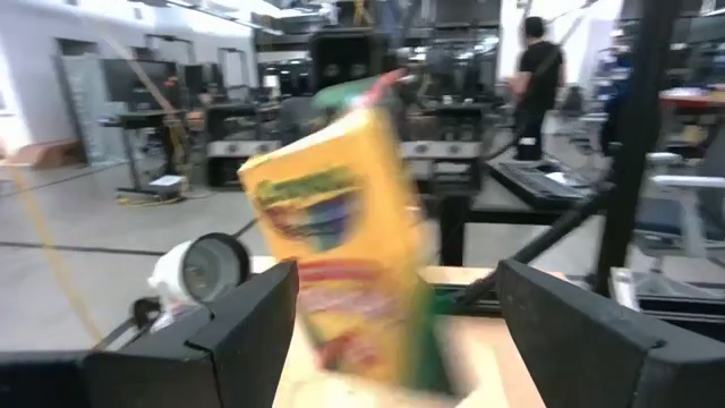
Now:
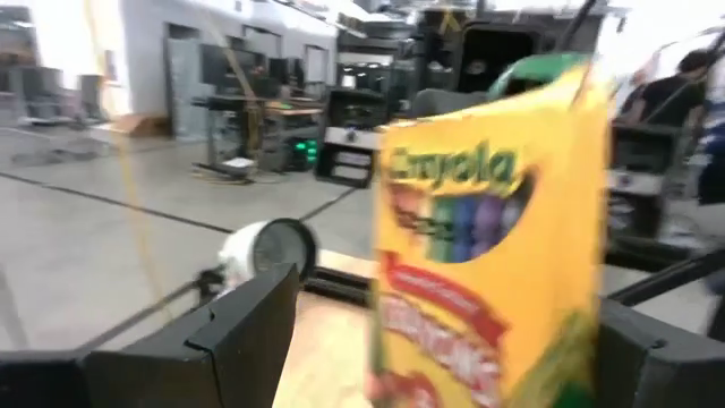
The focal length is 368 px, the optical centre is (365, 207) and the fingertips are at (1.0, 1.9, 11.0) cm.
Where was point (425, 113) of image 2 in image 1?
[289, 124]
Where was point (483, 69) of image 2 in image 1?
[337, 70]
